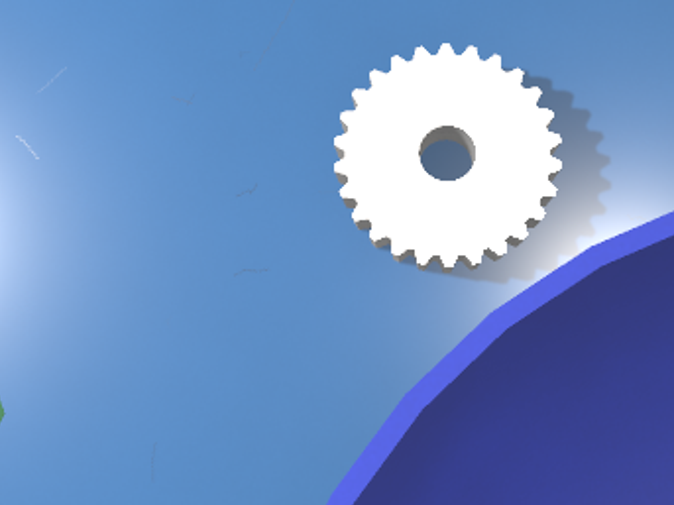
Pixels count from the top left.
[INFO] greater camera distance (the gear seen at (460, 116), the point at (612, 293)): the gear seen at (460, 116)
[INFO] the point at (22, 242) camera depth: 0.19m
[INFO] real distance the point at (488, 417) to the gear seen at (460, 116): 0.06m
